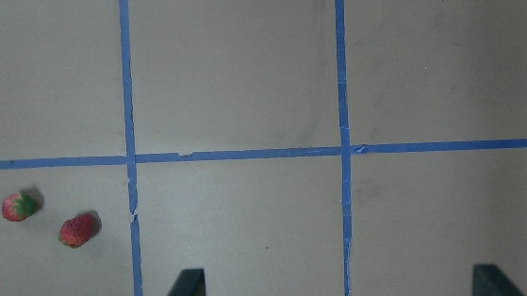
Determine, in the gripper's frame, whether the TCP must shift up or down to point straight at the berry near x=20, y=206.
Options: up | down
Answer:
down
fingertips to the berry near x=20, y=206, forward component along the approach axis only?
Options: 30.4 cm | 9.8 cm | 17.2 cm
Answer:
30.4 cm
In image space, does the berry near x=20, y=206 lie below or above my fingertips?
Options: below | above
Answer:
above
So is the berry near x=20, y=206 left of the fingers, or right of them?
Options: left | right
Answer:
left
